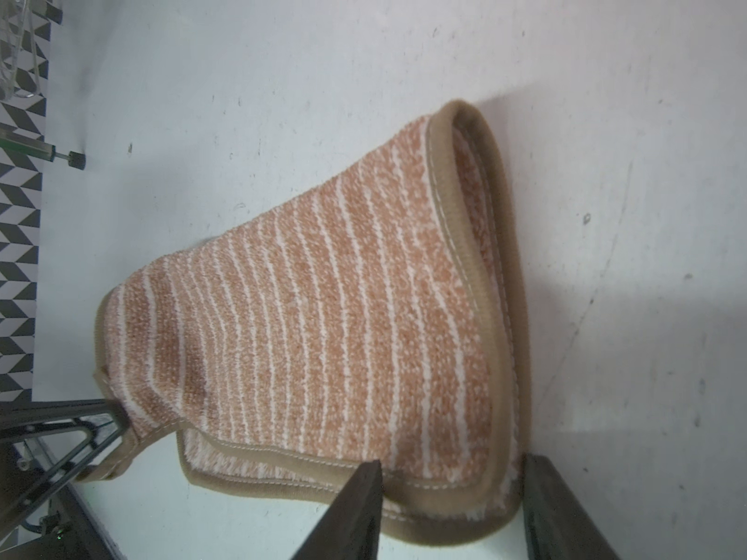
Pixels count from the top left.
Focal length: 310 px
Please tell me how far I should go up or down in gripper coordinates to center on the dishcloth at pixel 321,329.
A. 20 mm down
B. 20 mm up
B.
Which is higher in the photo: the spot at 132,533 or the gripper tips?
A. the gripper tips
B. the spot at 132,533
A.
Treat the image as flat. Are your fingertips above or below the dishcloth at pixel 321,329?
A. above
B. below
B.
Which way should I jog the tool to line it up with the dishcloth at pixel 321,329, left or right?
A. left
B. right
A.
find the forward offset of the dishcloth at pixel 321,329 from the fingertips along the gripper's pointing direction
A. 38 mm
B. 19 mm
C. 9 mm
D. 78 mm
A.
